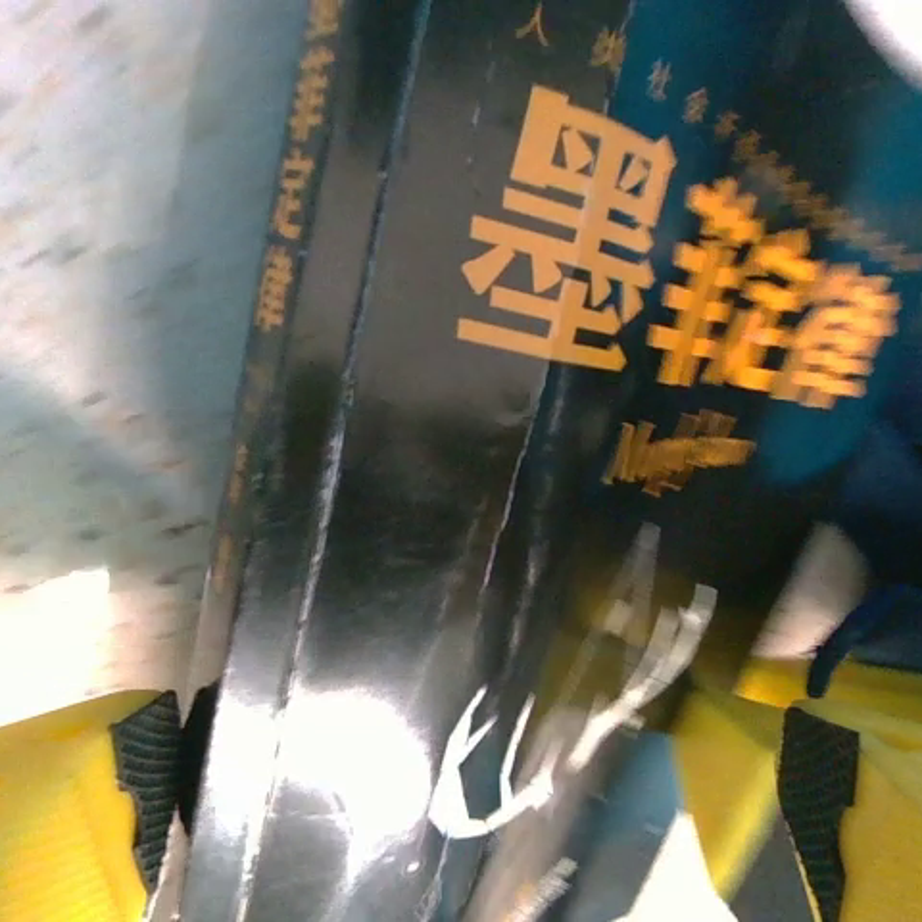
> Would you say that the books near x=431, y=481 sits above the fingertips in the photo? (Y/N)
Y
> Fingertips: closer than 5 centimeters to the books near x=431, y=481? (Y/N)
Y
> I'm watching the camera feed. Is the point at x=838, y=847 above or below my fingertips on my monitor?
below
